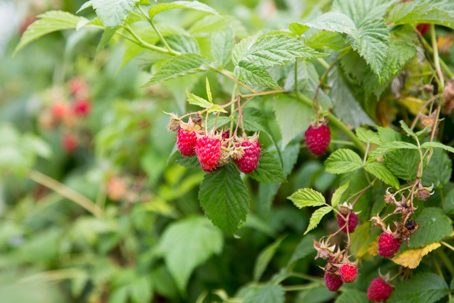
Input: Set the gripper width for the raspberry located at column 208, row 151: how wide is it? Answer in millimeters. No need to be exact. Digits only.
Output: 16
